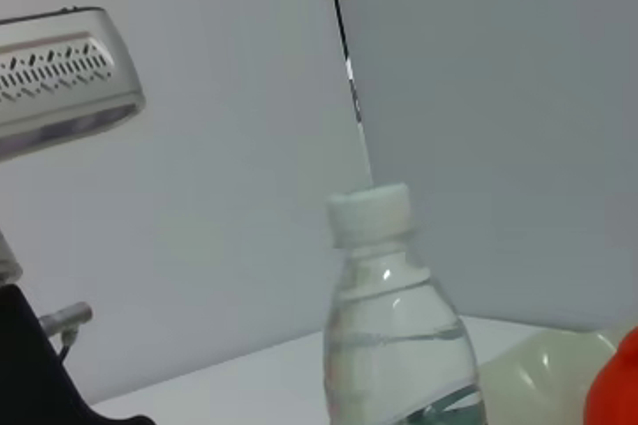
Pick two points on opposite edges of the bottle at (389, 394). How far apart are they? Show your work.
True size ≈ 5.7 cm
Opposite edges: (328, 406), (479, 378)
Size in the image = √((479 - 328)² + (406 - 378)²) = 154 px
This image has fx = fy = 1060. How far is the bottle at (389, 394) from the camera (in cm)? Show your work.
Distance = focal length × true size / size in the image = 1060 × 5.7 / 154 = 39.2 cm
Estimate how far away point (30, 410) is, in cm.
36.1
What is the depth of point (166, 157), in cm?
92.4
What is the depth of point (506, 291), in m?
0.892
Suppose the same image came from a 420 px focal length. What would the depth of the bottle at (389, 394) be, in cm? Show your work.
Distance = focal length × true size / size in the image = 420 × 5.7 / 154 = 15.5 cm
